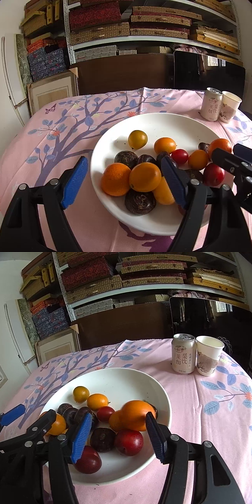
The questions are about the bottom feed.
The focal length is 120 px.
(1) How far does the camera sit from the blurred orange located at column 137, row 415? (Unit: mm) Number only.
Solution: 131
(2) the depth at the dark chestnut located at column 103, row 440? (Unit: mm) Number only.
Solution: 149
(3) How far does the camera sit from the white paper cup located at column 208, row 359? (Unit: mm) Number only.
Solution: 218
